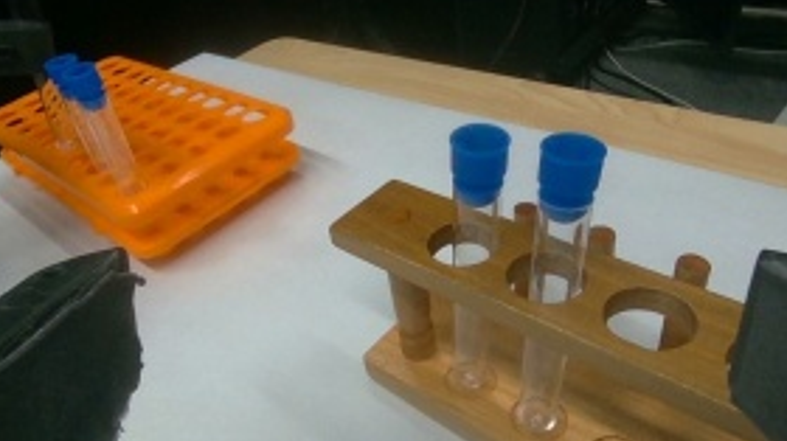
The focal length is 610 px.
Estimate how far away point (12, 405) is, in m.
0.061
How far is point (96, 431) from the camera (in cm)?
7.5
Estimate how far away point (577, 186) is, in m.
0.153
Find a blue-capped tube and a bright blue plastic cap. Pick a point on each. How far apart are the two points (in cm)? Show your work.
Blue-capped tube: at (571, 150), depth: about 15.4 cm
Bright blue plastic cap: at (482, 141), depth: about 16.5 cm
Difference in the image plane: about 2.1 cm
Depth difference = 16.5 - 15.4 = 1.1 cm
Total distance = sqrt(difference in the image plane^2 + depth difference^2) = sqrt(2.1^2 + 1.1^2) = 2.4 cm
